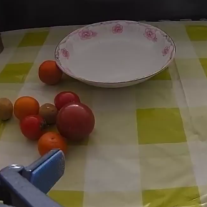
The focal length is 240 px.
Of the two, the large red tomato at pixel (75, 120) and the point at (179, 79), which is closest to the camera?
The large red tomato at pixel (75, 120)

What's the range from the camera to the point at (50, 140)?
~24.3cm

I'm wondering how far the point at (102, 176) is from the large red tomato at pixel (75, 120).
~6.5cm

Please report the distance between the lens and the point at (102, 176).
~23.3cm

Calculate the distance from the point at (50, 140) to the point at (179, 79).
~20.6cm

Let me know whether the point at (113, 105) is farther from the camera than 80cm. Answer yes or no.
No

Report the depth value at the point at (95, 48).
~40.0cm

